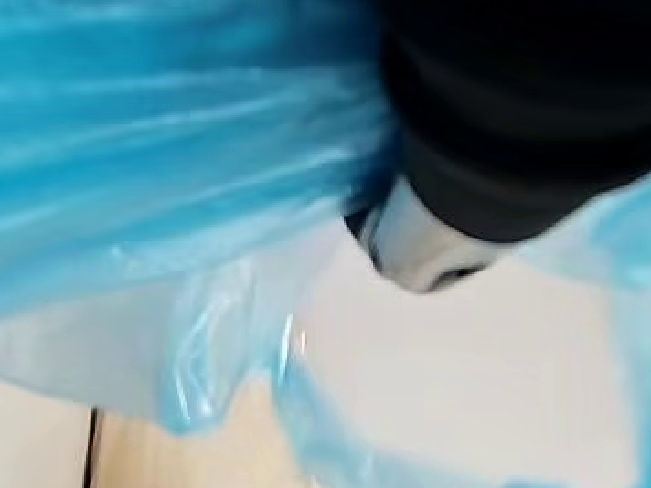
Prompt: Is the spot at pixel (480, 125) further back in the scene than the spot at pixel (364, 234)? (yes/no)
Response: no

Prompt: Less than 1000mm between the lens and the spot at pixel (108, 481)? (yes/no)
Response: yes

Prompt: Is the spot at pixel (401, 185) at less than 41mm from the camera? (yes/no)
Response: no

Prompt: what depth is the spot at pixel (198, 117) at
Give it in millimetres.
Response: 90

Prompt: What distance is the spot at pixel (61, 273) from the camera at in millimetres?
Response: 106

